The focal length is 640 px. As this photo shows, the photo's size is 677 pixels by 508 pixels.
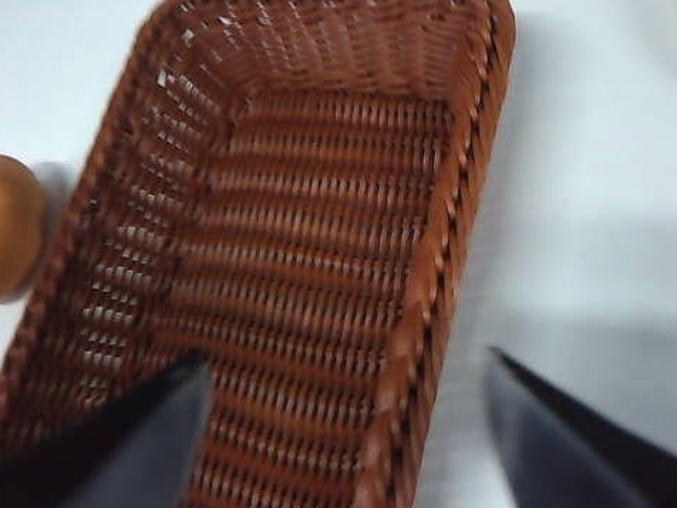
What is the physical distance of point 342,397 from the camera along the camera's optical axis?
0.297m

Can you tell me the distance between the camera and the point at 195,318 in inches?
13.13

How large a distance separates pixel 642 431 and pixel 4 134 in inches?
17.01

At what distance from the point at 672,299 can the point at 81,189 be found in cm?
27.1

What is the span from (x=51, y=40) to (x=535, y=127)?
35.5 centimetres

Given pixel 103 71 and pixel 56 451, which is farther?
pixel 103 71

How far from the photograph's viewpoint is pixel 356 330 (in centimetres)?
30.5

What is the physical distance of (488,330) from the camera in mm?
289

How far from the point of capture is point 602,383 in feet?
0.868

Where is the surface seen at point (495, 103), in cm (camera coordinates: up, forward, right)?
(6.2, 26.0, 6.4)

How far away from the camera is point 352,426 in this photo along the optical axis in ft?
0.951

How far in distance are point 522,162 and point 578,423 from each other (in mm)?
228

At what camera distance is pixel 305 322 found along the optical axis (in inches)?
12.41

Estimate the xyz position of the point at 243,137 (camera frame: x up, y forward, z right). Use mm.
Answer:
(66, 361, -53)

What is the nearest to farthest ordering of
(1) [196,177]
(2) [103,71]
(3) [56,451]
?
(3) [56,451] → (1) [196,177] → (2) [103,71]

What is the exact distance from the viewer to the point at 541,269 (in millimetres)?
289

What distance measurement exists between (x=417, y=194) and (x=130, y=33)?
0.829 ft

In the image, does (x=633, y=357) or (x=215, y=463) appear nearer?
(x=633, y=357)

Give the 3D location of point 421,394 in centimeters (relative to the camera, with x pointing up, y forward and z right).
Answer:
(-5.1, 23.1, 3.0)

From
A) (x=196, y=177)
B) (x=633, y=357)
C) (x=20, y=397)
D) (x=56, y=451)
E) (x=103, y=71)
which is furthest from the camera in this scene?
(x=103, y=71)

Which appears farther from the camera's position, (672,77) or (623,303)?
(672,77)

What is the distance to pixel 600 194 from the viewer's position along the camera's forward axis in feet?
0.954

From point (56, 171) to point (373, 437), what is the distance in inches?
11.73
